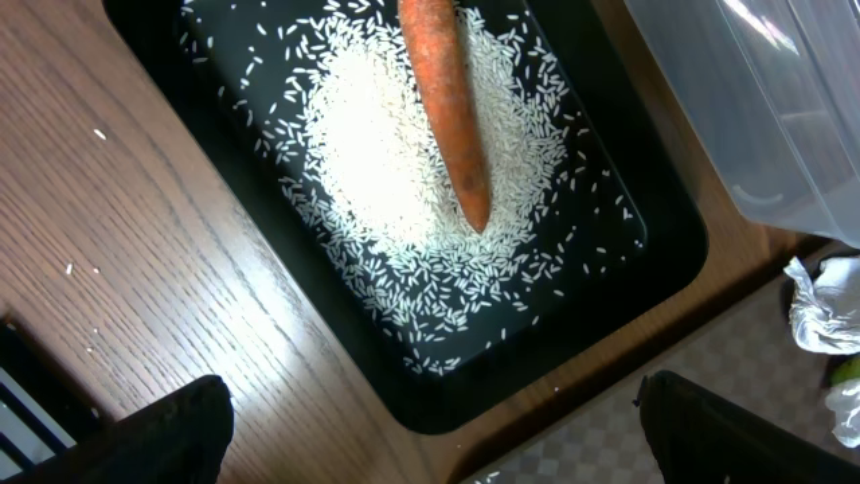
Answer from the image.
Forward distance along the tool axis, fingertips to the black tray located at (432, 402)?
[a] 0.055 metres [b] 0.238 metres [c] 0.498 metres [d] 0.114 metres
d
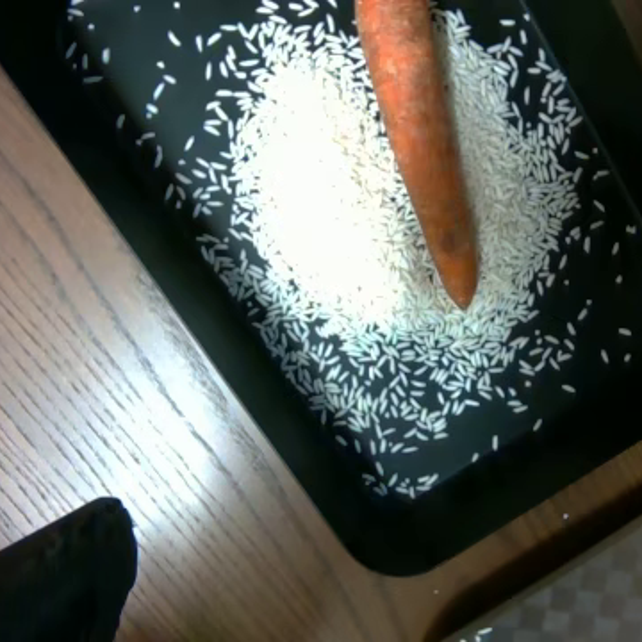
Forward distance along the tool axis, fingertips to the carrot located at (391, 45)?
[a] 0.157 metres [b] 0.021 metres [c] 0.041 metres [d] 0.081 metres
a
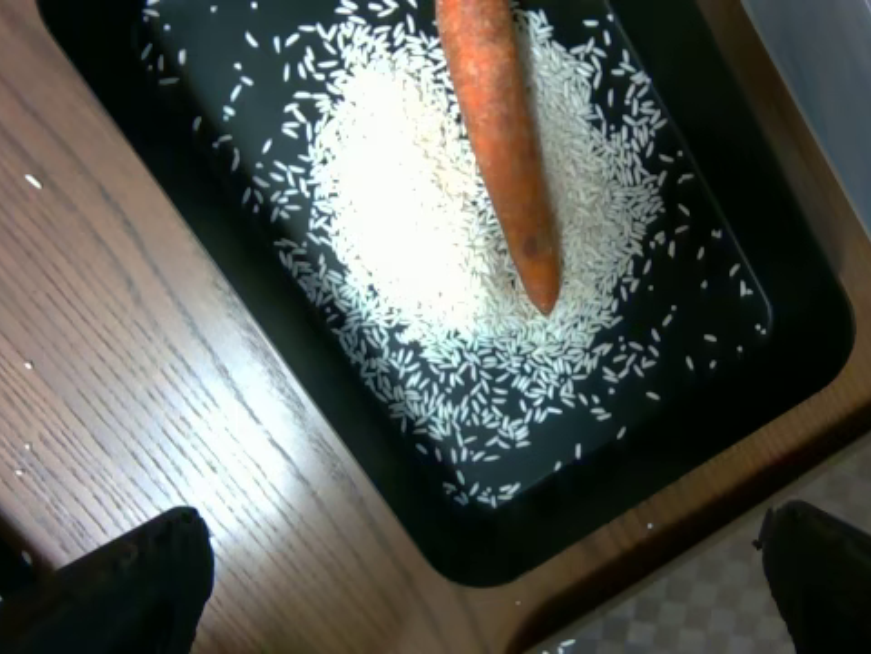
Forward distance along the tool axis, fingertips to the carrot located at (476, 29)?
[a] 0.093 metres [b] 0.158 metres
b
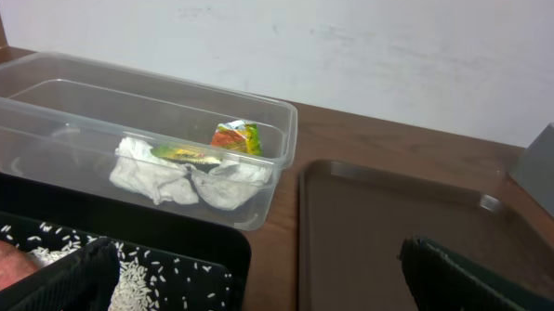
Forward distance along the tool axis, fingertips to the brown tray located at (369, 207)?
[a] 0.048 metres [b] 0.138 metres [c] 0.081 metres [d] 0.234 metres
d
